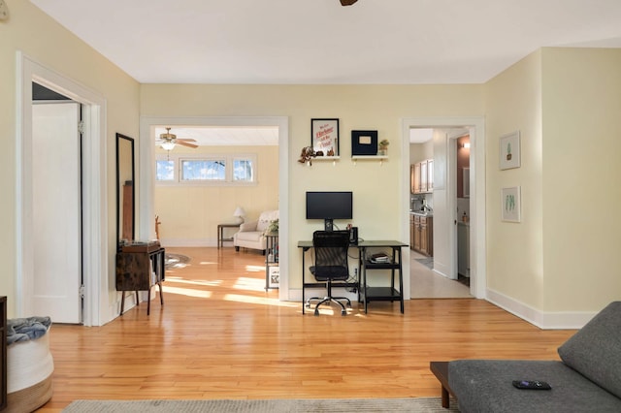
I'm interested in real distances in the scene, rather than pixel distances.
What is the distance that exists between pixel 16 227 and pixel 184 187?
7251 millimetres

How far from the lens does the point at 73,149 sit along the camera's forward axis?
3664mm

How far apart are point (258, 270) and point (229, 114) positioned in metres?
3.01

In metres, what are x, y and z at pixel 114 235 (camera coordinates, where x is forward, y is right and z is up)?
(4.08, -2.13, -0.31)

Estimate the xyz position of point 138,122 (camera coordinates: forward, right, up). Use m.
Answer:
(4.63, -2.13, 1.04)

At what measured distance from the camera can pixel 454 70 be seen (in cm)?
423

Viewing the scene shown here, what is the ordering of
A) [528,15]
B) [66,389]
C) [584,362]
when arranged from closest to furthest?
1. [584,362]
2. [66,389]
3. [528,15]

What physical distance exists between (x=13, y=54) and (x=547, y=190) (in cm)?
458

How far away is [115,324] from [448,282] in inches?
176

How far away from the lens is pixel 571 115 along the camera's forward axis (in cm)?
363

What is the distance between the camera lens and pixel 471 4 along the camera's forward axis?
9.29ft

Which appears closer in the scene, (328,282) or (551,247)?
(551,247)

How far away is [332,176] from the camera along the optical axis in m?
4.69

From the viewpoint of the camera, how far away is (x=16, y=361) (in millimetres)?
2131

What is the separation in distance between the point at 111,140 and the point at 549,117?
4.46 metres

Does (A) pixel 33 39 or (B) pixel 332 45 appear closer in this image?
(A) pixel 33 39

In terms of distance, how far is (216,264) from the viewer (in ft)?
23.5

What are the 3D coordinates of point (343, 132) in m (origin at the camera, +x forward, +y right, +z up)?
(4.68, 0.41, 0.93)

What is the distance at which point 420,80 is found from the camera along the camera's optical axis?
4.59 metres

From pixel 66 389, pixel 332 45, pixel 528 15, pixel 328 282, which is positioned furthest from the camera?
pixel 328 282

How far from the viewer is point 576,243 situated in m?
3.62

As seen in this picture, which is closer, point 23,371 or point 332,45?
point 23,371

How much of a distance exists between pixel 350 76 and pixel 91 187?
3049mm
